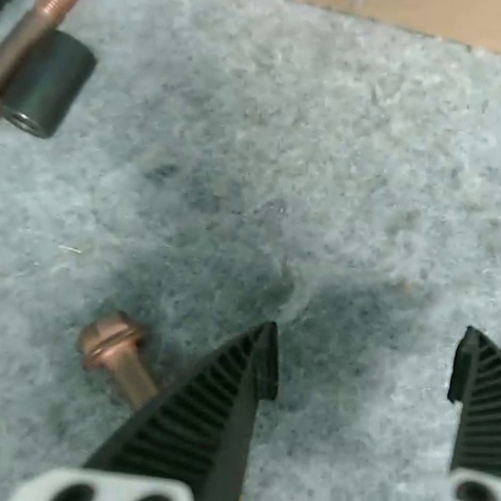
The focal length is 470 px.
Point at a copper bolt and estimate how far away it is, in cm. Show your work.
Location: (108, 342)
Opposite edges: (104, 318), (126, 398)
Size in pixels = √((126 - 104)² + (398 - 318)²) = 83 px
Actual size ≈ 2.4 cm
Depth = focal length · actual size / size in pixels = 470 · 2.4 / 83 = 13.6 cm
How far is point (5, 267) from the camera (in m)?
0.15
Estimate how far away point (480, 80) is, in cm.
17.7
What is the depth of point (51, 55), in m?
0.16
